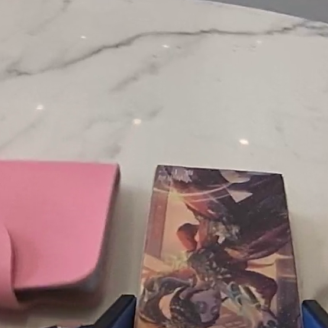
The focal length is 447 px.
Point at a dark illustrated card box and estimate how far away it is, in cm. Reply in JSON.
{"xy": [218, 272], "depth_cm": 13.8}
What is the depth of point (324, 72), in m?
0.315
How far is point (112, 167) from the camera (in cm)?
19.1
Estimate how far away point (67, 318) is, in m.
0.161
